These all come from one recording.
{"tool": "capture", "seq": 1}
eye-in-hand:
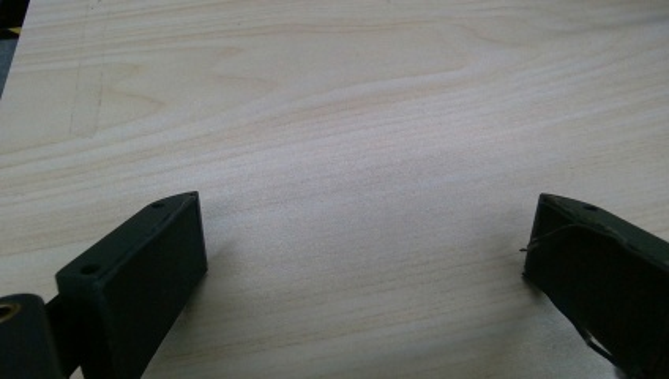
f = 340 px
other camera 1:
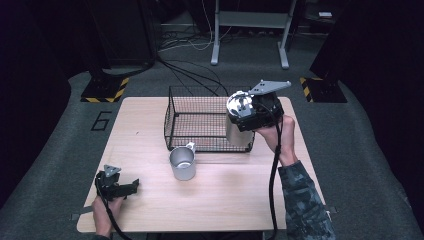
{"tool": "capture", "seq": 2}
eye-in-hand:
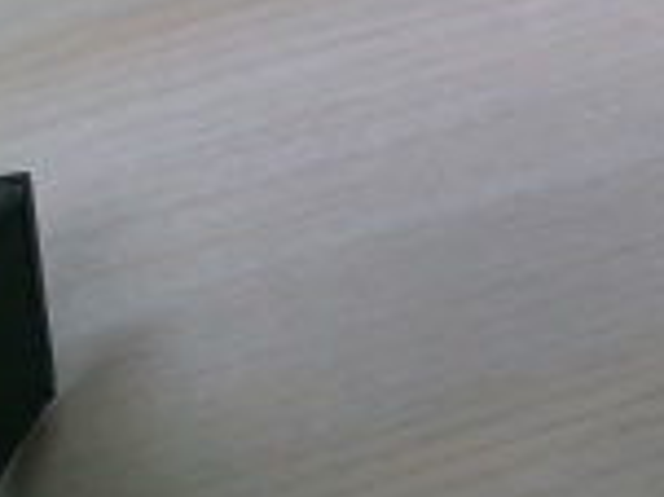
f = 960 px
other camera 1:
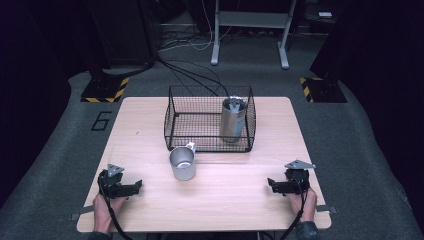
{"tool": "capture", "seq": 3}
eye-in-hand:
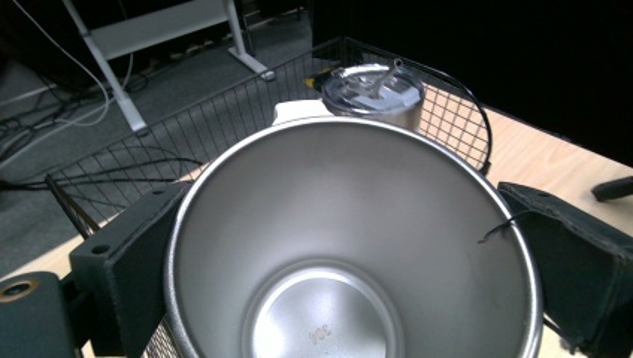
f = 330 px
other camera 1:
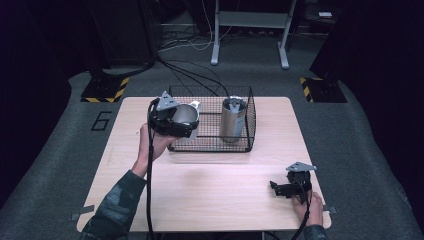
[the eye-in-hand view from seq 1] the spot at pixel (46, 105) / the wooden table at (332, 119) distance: 10.9 cm
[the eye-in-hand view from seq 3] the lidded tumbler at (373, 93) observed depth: 26.4 cm
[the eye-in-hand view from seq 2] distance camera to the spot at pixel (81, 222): 11.7 cm
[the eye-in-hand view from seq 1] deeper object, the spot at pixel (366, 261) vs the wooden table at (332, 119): the wooden table at (332, 119)
